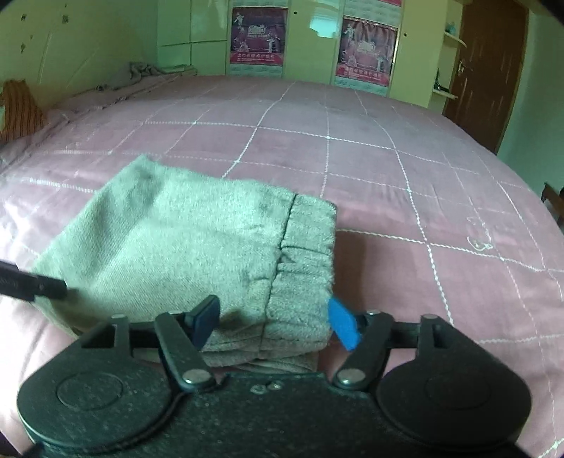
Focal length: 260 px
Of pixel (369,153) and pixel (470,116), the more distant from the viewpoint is pixel (470,116).
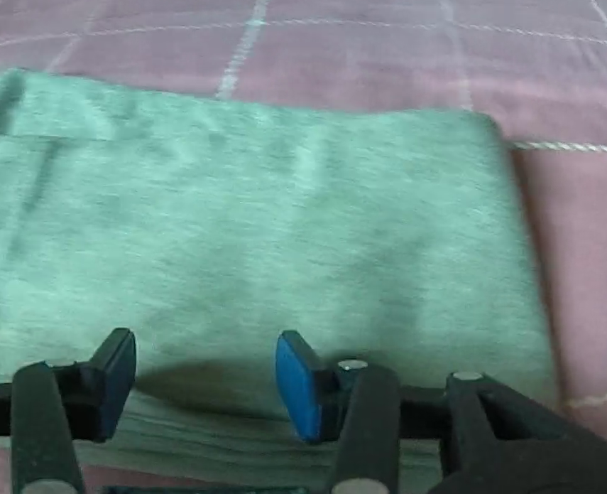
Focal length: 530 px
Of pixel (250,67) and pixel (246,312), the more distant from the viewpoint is pixel (250,67).
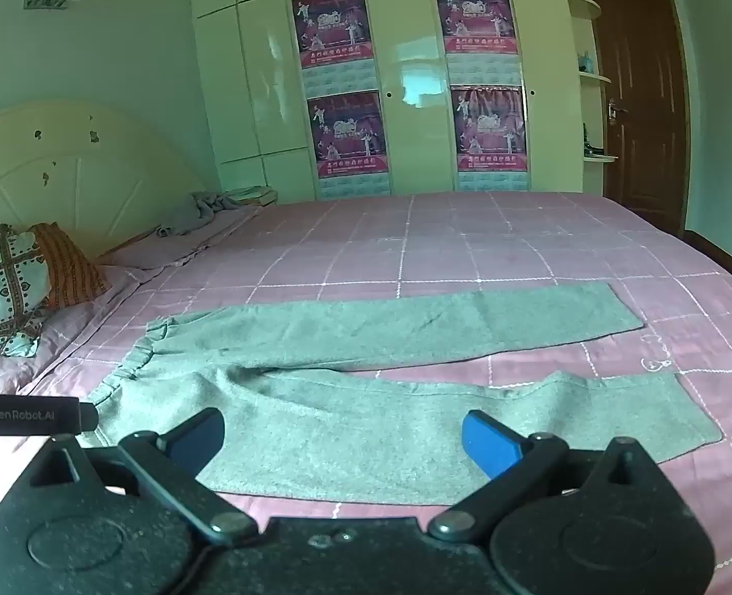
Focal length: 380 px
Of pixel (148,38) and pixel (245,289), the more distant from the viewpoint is pixel (148,38).
